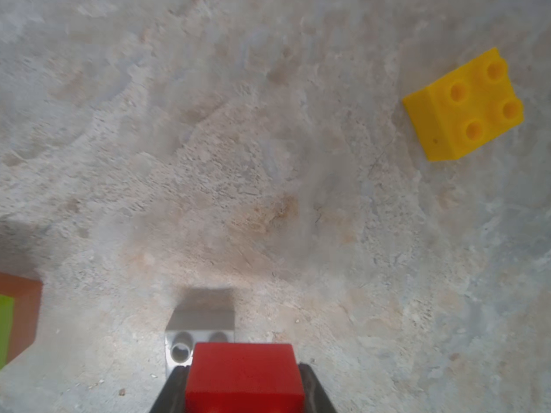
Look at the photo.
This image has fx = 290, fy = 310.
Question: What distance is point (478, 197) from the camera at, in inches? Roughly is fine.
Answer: Roughly 6 in.

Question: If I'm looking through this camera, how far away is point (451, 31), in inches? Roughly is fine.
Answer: Roughly 6 in.

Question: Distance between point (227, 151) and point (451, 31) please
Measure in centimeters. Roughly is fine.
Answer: Roughly 12 cm.

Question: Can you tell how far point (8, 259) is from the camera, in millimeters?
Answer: Roughly 133 mm.

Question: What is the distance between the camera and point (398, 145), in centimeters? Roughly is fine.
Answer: Roughly 15 cm.

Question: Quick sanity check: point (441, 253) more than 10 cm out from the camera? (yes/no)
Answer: Yes.

